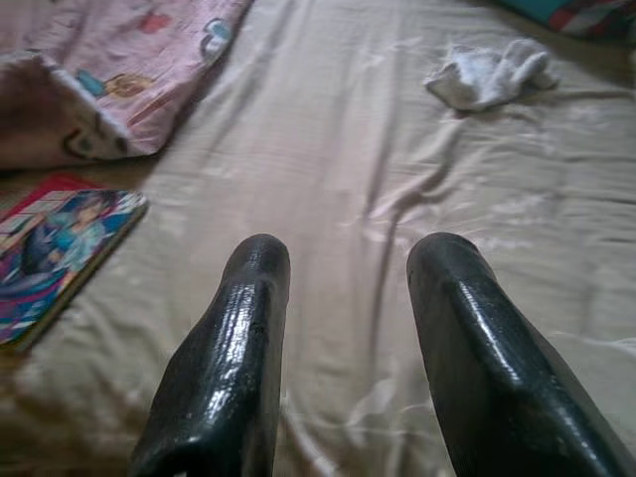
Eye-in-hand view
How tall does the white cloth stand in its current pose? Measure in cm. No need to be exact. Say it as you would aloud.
three centimetres
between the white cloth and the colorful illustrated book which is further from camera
the white cloth
